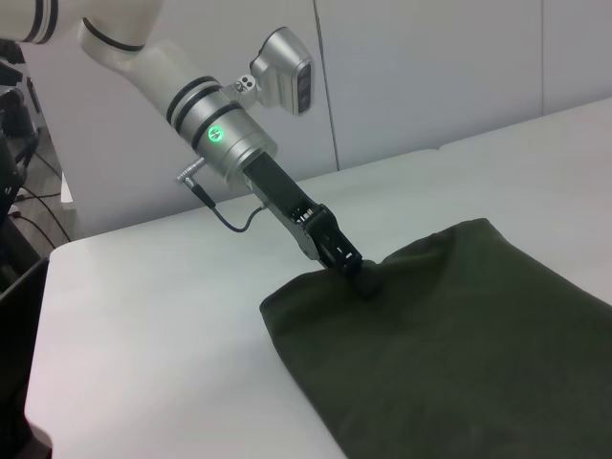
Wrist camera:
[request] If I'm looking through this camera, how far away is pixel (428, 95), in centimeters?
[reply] The depth is 93.1 cm.
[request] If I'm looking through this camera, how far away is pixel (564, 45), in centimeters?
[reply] The depth is 97.2 cm.
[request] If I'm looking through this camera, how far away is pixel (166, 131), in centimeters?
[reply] The depth is 83.2 cm.
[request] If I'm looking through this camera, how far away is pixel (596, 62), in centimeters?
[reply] The depth is 100.3 cm.
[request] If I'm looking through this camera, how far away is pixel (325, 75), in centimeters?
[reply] The depth is 86.9 cm.
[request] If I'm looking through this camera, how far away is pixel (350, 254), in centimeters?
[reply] The depth is 52.9 cm.
